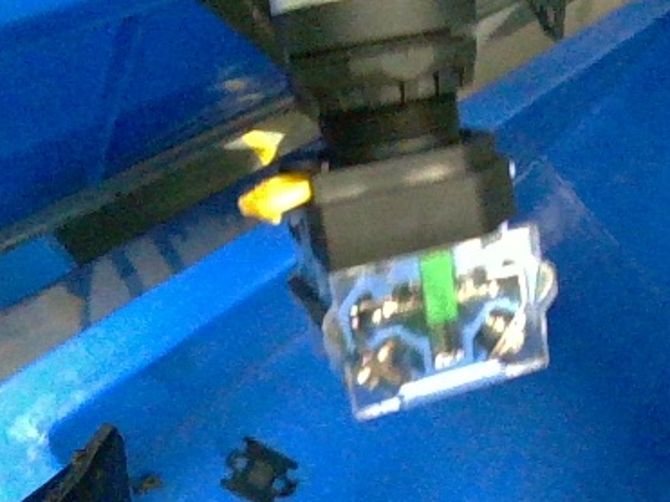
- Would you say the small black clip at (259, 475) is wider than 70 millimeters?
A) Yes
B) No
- B)
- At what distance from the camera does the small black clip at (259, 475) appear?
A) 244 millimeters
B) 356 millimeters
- B)
